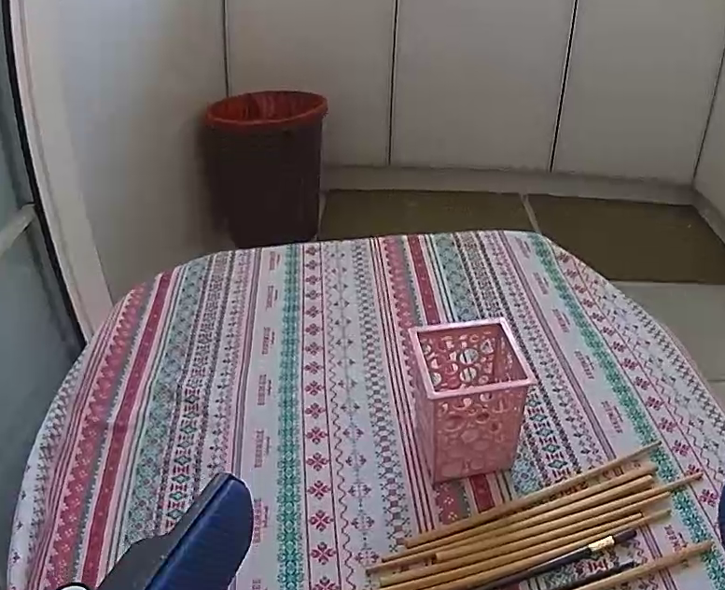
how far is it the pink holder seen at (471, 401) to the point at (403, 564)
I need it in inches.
approximately 4.9 inches
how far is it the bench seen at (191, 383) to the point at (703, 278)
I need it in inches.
approximately 42.8 inches
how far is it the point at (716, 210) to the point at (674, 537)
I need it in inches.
approximately 44.4 inches
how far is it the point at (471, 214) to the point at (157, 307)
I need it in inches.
approximately 34.5 inches
